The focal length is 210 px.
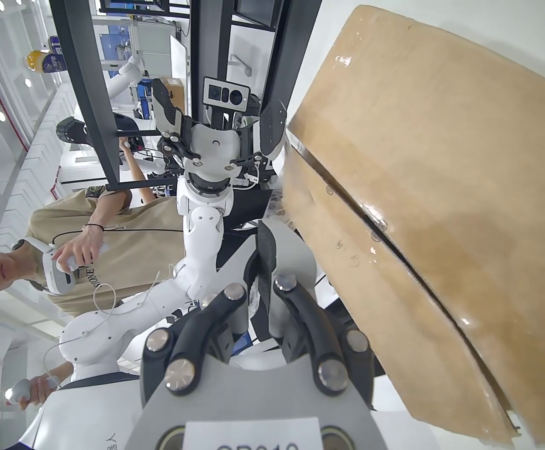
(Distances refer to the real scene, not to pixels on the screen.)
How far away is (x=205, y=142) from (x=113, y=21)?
12.794ft

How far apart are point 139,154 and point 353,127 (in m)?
1.624

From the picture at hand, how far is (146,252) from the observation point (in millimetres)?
702

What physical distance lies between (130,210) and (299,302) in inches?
33.16

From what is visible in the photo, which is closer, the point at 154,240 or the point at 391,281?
the point at 391,281

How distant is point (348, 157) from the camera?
8.04 inches

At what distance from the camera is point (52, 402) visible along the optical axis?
311 millimetres

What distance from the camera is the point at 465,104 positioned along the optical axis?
114 mm

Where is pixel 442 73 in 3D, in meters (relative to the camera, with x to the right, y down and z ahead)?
(0.116, -0.101, 0.122)

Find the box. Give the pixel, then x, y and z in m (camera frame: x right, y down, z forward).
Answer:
(425,170), at (0.116, -0.040, 0.143)

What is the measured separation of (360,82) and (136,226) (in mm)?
774

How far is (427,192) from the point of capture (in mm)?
144

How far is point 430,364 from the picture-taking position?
164 mm

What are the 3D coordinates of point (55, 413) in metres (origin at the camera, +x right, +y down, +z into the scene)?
(-0.350, 0.311, 0.296)

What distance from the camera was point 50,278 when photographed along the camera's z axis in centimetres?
61.6

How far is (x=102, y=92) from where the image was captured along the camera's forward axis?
60.9 centimetres

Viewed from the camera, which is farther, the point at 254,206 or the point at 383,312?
the point at 254,206
